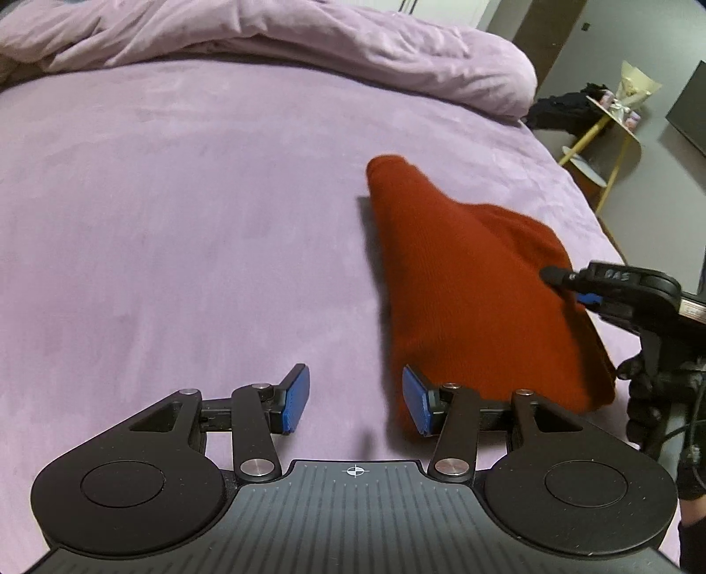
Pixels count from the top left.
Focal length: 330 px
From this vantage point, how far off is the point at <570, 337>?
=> 21.7 cm.
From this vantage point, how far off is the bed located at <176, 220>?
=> 25.5 cm.
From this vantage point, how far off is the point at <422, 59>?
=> 59.2 cm.
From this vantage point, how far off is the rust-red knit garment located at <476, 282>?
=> 21.3 cm.
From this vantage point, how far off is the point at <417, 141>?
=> 45.6 cm.
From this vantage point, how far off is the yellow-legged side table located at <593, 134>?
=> 137.0 cm.
